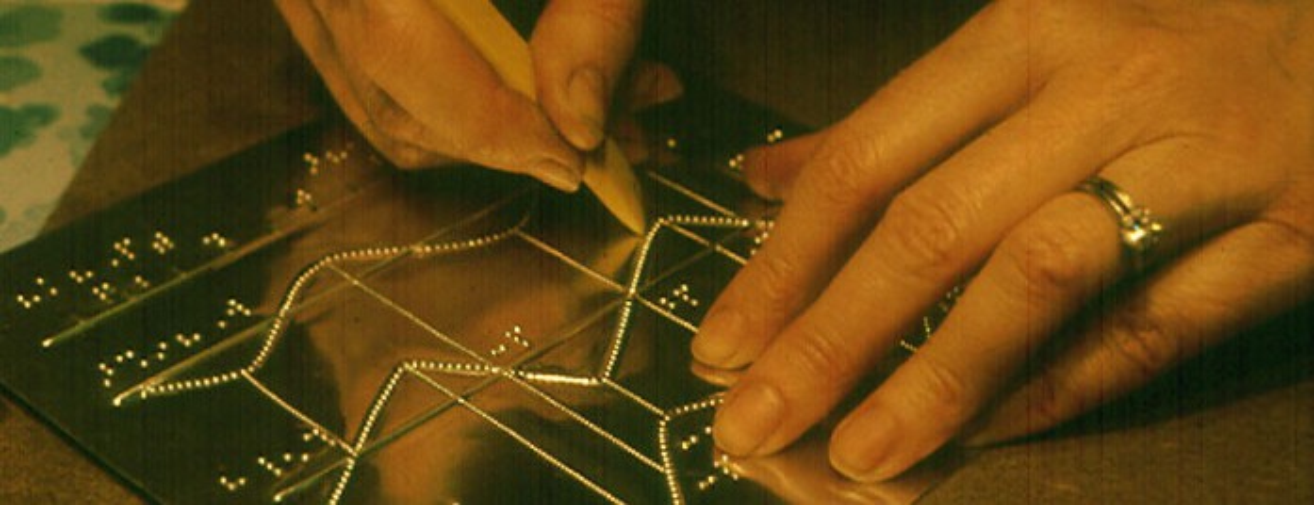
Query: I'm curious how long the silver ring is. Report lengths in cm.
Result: roughly 1.9cm
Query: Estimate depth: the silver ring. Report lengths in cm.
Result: roughly 45.3cm
